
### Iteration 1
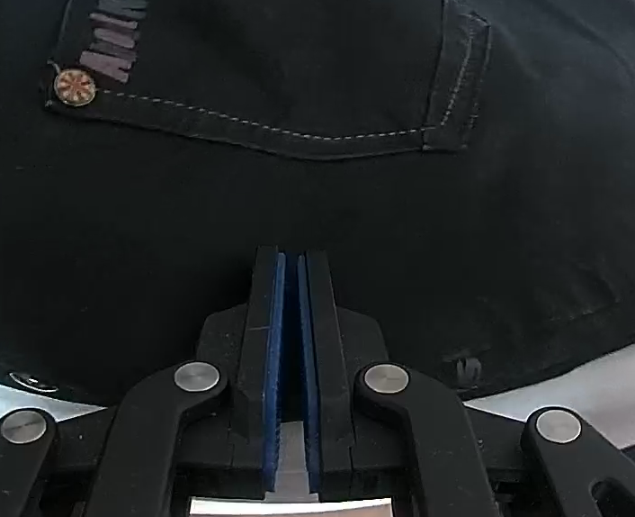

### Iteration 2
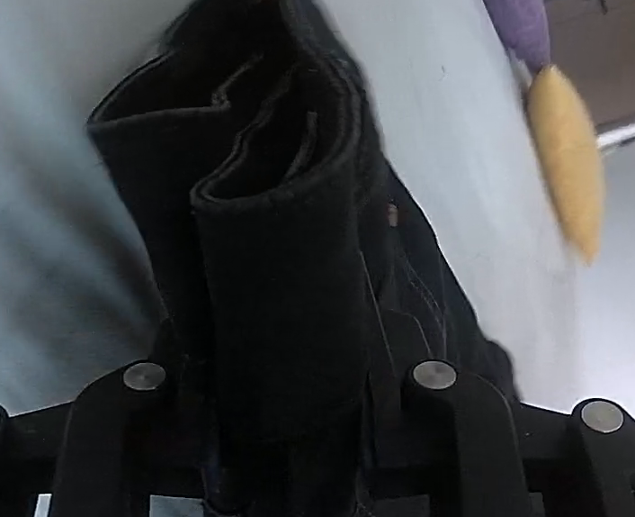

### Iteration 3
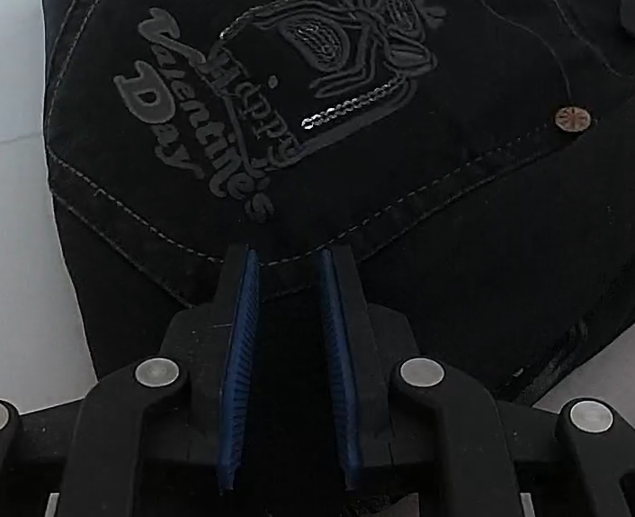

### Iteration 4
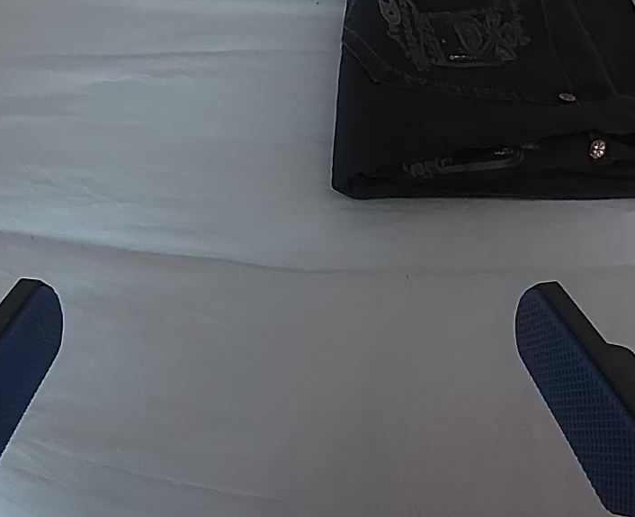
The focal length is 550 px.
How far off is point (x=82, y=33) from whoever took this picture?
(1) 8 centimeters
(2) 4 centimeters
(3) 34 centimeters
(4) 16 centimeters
3
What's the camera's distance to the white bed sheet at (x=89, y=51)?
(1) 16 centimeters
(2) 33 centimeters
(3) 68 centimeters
2
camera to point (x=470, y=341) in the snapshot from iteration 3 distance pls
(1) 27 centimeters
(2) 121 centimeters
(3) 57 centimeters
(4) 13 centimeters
4
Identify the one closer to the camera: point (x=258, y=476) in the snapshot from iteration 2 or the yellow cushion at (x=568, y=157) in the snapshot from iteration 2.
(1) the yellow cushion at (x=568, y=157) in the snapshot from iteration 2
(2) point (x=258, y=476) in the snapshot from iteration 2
2
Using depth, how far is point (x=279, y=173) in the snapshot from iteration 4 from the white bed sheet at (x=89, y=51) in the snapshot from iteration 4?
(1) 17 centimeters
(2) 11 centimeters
1
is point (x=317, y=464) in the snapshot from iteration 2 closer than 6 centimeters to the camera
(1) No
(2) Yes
1
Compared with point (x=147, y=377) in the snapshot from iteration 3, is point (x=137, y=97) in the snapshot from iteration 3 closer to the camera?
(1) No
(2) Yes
1
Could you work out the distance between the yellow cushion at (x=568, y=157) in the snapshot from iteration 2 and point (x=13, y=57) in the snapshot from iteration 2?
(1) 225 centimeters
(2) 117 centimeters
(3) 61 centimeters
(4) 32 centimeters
2
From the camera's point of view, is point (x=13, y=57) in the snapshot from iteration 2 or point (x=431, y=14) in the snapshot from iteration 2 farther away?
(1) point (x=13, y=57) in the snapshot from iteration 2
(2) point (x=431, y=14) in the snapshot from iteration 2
2
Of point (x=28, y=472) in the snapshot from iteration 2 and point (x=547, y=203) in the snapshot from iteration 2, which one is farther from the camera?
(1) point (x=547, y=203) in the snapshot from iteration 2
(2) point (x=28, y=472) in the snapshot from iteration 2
1
